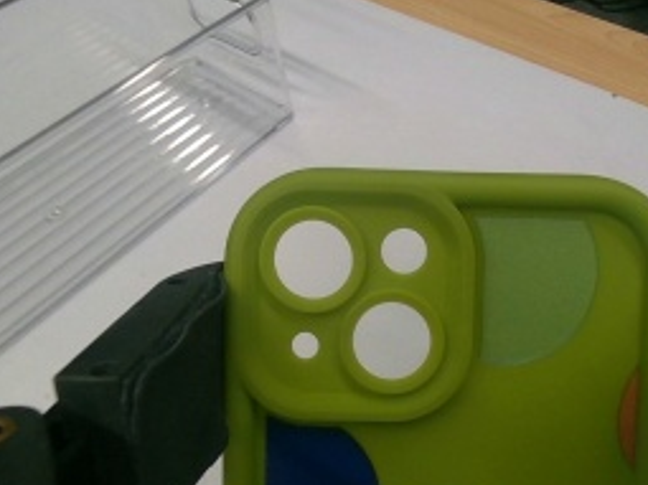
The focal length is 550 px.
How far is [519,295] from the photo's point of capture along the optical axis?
0.270ft

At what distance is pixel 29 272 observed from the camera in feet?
0.885

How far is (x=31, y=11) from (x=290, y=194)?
1.219 ft

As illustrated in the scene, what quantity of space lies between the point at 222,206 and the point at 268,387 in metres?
0.202

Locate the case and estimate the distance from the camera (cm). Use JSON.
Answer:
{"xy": [524, 372], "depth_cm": 8.1}

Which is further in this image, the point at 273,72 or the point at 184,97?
the point at 184,97

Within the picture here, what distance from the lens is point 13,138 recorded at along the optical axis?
0.326 meters

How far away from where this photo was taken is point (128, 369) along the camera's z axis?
6.2 centimetres

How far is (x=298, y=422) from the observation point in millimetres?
88

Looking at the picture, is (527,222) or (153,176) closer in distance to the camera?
(527,222)

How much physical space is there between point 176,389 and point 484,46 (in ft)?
1.053

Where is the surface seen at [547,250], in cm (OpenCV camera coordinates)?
(3.5, 0.1, 8.3)

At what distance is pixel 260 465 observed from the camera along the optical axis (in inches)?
3.49

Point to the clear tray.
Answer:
[54,194]

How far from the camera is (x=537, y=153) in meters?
0.276

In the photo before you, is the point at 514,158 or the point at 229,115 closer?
the point at 514,158

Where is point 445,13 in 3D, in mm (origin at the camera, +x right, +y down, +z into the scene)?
(88, -164, 390)

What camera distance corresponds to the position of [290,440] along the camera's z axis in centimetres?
8.8
